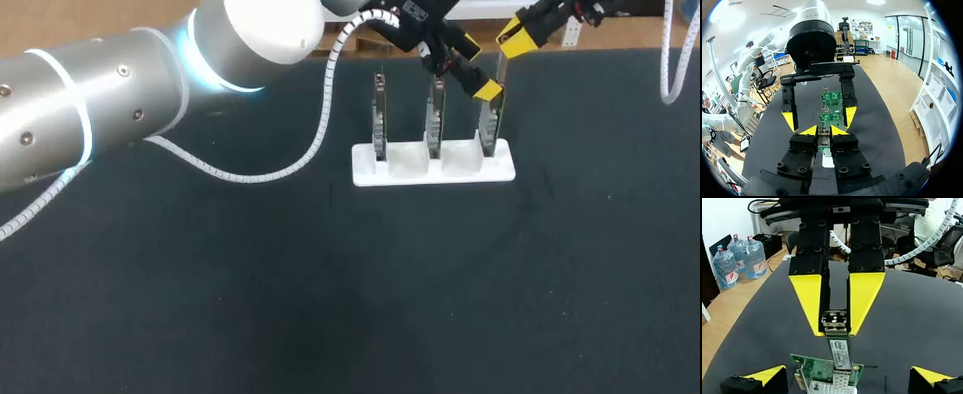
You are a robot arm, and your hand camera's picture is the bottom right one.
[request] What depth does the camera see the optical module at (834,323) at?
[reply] It's 4 inches away.
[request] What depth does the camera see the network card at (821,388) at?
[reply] It's 7 inches away.
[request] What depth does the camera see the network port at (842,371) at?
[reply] It's 5 inches away.
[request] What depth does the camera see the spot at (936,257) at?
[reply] It's 58 inches away.
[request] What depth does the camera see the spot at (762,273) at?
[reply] It's 73 inches away.
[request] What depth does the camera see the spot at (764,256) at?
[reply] It's 71 inches away.
